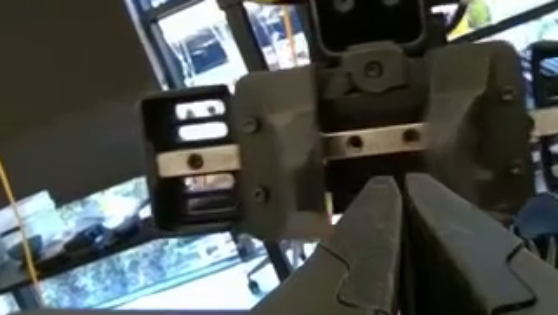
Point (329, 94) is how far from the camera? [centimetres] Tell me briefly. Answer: The z-distance from the camera to point (329, 94) is 21.0 centimetres.
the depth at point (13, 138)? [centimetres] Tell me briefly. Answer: From where the picture was taken, point (13, 138) is about 354.7 centimetres away.
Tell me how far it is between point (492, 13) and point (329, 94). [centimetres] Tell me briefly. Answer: The 3D distance between point (492, 13) and point (329, 94) comes to 329.8 centimetres.
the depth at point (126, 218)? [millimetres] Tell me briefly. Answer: The depth of point (126, 218) is 2367 millimetres.
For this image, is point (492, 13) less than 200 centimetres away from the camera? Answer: no
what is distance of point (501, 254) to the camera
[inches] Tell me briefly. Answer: In camera coordinates, point (501, 254) has a depth of 2.7 inches.
